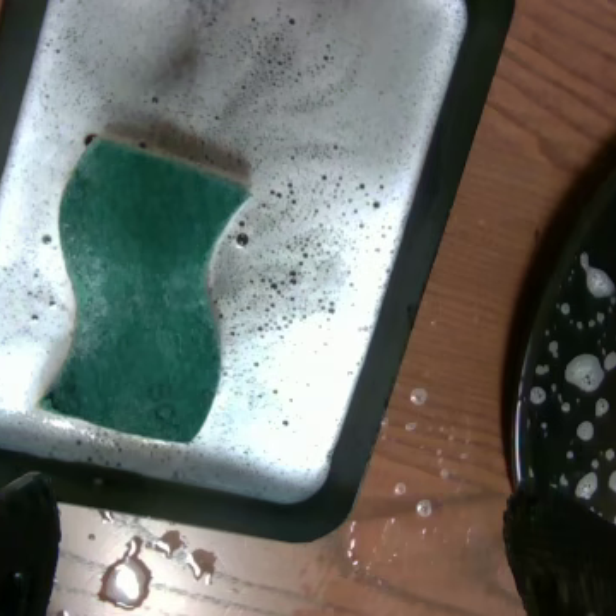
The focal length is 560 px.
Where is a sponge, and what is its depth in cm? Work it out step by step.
Pixel: (142, 300)
Edges: (119, 430), (159, 157)
Size in pixels = √((159 − 119)² + (430 − 157)²) = 276 px
True size ≈ 11.2 cm
Distance = focal length × true size / size in pixels = 560 × 11.2 / 276 = 22.7 cm
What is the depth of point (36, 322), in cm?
23.4
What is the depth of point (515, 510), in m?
0.094
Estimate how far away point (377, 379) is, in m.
0.267
